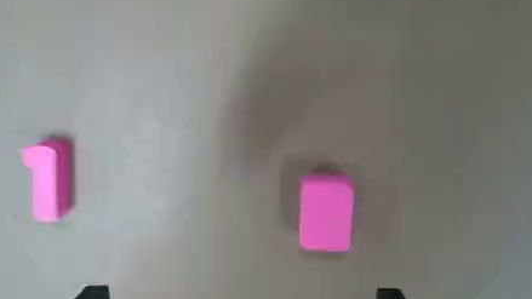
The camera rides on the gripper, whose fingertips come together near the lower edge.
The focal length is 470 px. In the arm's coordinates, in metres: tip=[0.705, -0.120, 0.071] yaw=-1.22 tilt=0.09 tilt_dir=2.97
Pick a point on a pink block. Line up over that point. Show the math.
Pink block: pixel (326, 194)
Where the gripper would land: (262, 219)
Error right in the picture ≈ 0.030 m
Error up in the picture ≈ 0.017 m
Picture right, in the arm's axes = (cos(yaw), sin(yaw)) = (cos(-1.22), sin(-1.22)) = (0.344, -0.939)
Picture up, in the arm's axes = (-sin(yaw), cos(yaw)) = (0.939, 0.344)
Move = error right × picture right + error up × picture up = 0.030 × (0.344, -0.939) + 0.017 × (0.939, 0.344) = (0.026, -0.022) m
Target = tip + move = (0.705, -0.120) + (0.026, -0.022) = (0.731, -0.142) m
Length of the move = √(0.026² + (-0.022)²) = 0.034 m
Lined up to begin with (within 0.02 m)? 0.034 ≥ 0.02, so no
